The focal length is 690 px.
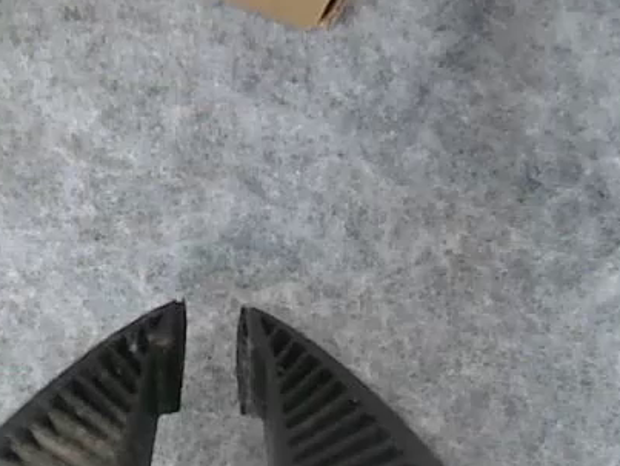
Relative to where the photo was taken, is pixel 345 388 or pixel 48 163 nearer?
pixel 345 388

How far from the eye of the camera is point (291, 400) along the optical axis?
0.354ft

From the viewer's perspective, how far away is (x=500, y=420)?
16.1cm

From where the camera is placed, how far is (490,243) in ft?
0.54

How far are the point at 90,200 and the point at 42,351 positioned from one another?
0.03 meters

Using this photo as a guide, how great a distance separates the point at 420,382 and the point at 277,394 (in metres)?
0.06

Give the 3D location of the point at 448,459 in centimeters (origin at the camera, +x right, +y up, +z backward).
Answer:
(3.1, -5.1, -16.0)

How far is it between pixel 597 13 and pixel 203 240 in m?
0.11

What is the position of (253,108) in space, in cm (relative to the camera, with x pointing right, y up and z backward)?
(-1.3, 2.9, -15.9)

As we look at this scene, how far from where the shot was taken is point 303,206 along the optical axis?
0.16 metres

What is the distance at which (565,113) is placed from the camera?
17.2cm

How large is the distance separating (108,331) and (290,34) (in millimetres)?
80

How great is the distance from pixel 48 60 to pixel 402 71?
8.2 cm

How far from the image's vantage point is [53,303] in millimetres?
146

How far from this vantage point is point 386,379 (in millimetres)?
160

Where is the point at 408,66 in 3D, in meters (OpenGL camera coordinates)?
(0.023, 0.040, -0.166)

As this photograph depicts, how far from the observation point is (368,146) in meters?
0.17

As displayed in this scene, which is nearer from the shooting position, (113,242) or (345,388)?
(345,388)

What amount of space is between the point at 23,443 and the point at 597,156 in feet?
0.46

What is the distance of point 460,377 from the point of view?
0.16 m
